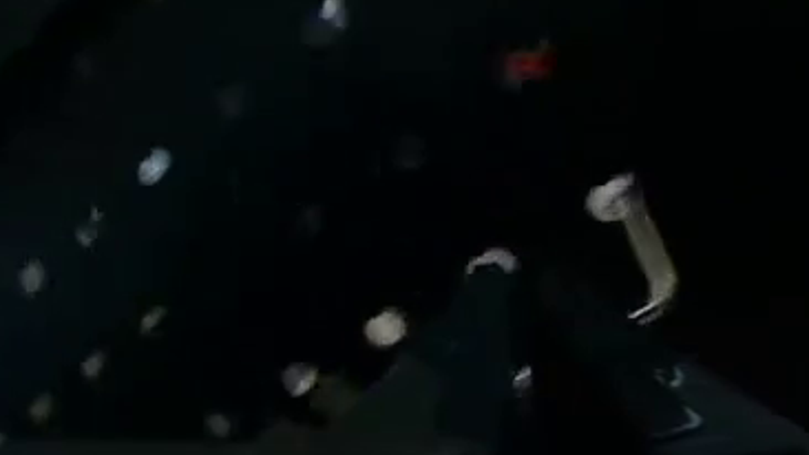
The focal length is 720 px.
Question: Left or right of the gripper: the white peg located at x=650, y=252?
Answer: right

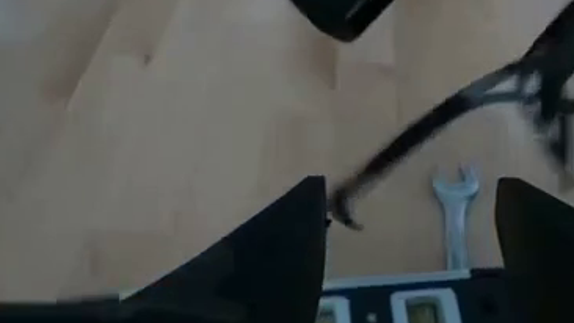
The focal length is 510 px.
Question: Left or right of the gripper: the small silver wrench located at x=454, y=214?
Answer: right

